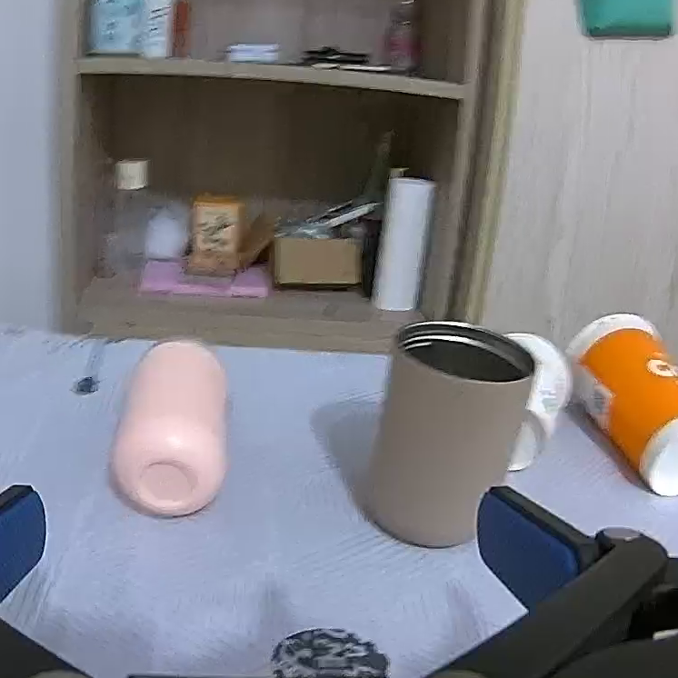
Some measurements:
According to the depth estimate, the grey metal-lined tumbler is 0.29 meters from the camera.
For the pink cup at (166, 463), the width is 0.06 meters.
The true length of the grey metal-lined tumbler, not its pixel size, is 0.12 meters.
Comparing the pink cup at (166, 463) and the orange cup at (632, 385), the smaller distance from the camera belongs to the pink cup.
